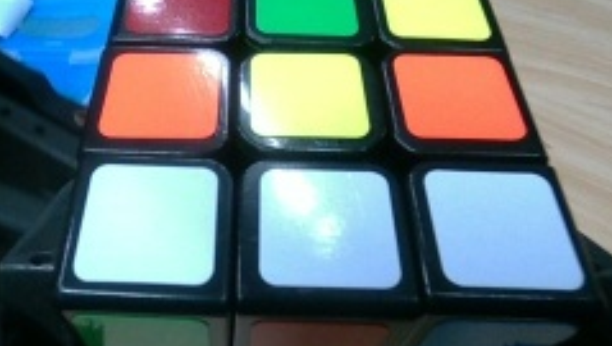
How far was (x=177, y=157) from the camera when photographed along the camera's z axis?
71mm

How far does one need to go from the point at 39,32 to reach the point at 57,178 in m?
0.174

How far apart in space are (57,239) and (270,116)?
0.034 m

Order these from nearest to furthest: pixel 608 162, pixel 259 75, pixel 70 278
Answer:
1. pixel 70 278
2. pixel 259 75
3. pixel 608 162

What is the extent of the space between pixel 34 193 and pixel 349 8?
91 millimetres

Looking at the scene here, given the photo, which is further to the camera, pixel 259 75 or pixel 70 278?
pixel 259 75

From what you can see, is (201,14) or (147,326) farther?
(201,14)

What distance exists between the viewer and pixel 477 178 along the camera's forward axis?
0.074 m

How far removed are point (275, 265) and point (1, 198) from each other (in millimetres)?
79

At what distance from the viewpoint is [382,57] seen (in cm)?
8.6

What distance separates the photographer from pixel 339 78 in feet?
0.268

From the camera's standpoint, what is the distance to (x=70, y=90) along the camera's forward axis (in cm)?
24.4

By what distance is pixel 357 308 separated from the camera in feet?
0.207

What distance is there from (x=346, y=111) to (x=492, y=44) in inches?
1.05

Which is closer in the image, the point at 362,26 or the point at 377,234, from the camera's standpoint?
the point at 377,234

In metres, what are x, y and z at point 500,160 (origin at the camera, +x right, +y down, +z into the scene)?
(0.025, -0.002, 0.077)

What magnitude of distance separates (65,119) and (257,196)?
94 millimetres

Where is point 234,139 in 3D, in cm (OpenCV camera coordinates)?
(-1.0, -0.4, 7.4)

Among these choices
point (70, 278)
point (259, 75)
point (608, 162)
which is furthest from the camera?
point (608, 162)

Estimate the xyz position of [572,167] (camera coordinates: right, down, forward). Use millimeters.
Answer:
(127, -2, 289)

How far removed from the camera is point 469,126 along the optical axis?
0.079m

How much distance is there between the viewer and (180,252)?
0.208 feet

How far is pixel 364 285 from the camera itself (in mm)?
64
